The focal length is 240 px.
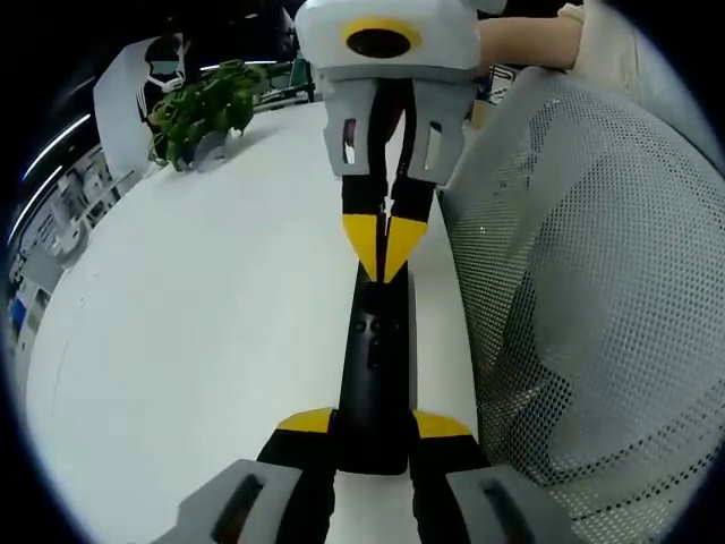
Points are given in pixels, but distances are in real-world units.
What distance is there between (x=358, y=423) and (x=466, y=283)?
0.147 m

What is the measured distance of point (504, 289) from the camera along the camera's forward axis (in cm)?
16.7

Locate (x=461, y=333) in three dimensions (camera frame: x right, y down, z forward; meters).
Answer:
(0.060, 0.028, 0.157)

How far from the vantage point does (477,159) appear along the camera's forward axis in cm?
21.5

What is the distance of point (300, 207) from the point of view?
0.843 feet

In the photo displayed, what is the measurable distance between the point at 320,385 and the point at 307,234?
15.0 cm

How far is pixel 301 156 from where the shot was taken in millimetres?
376

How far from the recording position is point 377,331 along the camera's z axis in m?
0.145

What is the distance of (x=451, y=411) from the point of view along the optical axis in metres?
0.124

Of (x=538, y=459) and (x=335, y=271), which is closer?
(x=538, y=459)

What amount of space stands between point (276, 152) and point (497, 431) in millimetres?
564

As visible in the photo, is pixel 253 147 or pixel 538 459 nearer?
pixel 538 459

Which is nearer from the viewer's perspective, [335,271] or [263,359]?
[263,359]

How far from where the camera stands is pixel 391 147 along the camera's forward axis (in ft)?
1.296

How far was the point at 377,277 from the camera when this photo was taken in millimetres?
161

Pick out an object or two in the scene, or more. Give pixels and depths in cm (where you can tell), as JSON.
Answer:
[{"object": "leafy green potted plant", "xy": [202, 109]}, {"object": "broad white table", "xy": [204, 295], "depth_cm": 17.8}, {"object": "slim black remote control", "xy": [376, 363], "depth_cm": 13.2}]

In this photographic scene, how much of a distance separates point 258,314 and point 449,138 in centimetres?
17.4

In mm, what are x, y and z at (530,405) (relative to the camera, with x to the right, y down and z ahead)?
(98, 71, 116)
